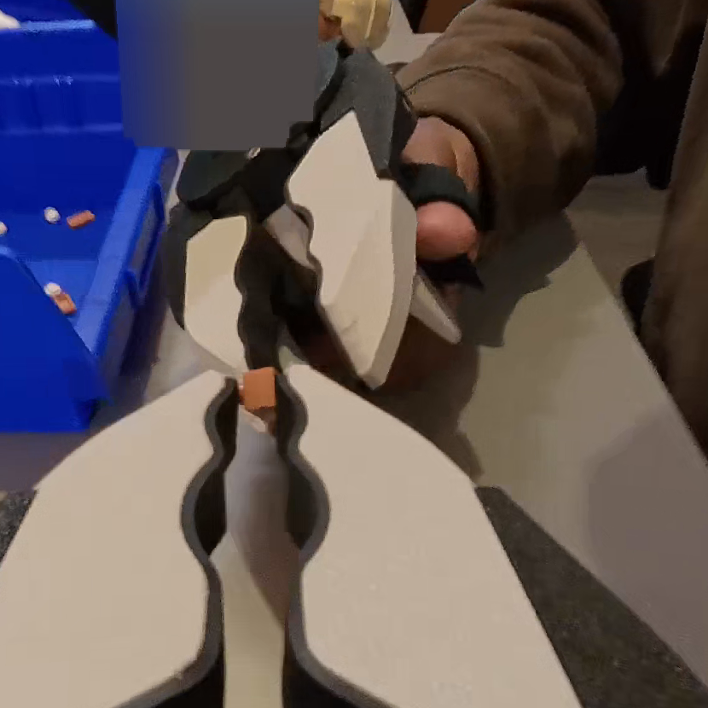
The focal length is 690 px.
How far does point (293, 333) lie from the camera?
0.233 metres

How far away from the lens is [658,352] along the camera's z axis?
1.218ft

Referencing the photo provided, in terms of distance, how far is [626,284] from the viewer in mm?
498

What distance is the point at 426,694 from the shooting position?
0.066 metres

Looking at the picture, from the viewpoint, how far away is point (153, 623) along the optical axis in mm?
70

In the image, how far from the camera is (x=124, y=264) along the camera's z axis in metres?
0.298
